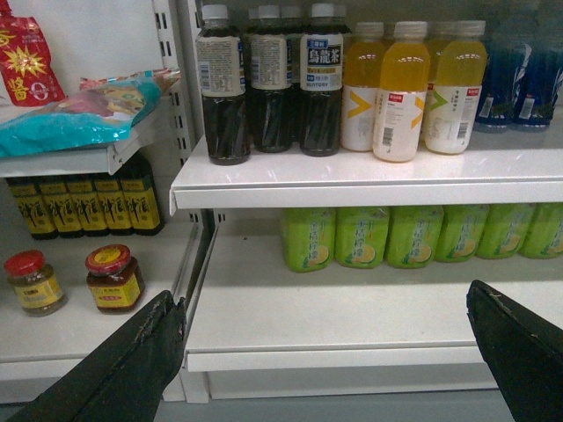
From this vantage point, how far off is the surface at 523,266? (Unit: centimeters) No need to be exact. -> approximately 73 centimeters
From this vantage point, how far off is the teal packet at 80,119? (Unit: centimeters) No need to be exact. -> approximately 43 centimeters
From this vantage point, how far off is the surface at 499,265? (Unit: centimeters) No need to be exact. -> approximately 73 centimeters
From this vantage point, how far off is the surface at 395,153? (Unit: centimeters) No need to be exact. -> approximately 52 centimeters
